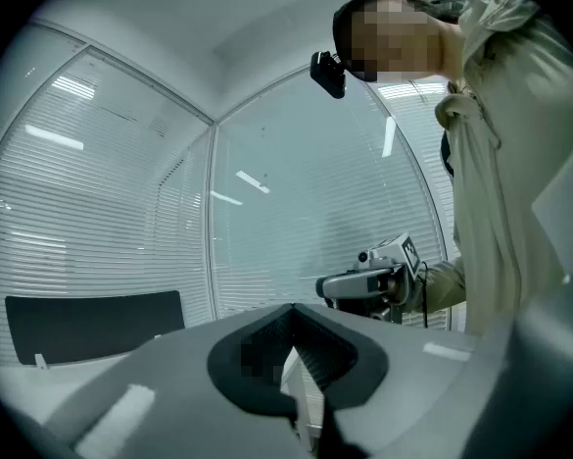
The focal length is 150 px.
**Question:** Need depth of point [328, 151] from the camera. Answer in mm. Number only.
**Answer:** 571

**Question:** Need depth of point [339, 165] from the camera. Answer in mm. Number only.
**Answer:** 544

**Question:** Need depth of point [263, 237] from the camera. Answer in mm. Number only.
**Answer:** 644

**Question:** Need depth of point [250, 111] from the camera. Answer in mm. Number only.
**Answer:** 841

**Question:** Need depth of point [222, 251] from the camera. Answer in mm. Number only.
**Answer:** 745

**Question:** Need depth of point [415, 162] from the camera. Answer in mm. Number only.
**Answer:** 417

